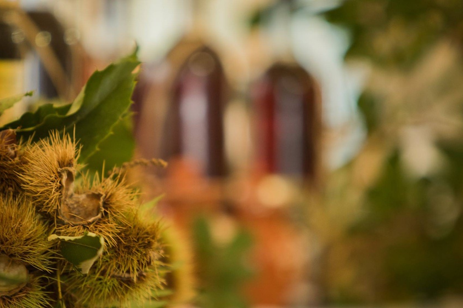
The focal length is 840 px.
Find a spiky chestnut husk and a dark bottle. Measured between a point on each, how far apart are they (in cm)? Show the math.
Spiky chestnut husk: at (122, 268), depth ≈ 55.9 cm
Dark bottle: at (198, 114), depth ≈ 138.4 cm
Offset across the image ≈ 18.8 cm
Depth offset = 138.4 - 55.9 = 82.5 cm
Total distance = √(offset across the image² + depth offset²) = √(18.8² + 82.5²) = 84.6 cm
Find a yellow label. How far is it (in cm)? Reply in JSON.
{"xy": [4, 84], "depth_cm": 77.9}
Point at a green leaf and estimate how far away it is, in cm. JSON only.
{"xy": [88, 109], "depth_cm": 60.5}
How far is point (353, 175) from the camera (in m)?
1.51
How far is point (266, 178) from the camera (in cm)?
144.9
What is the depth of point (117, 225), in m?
0.56
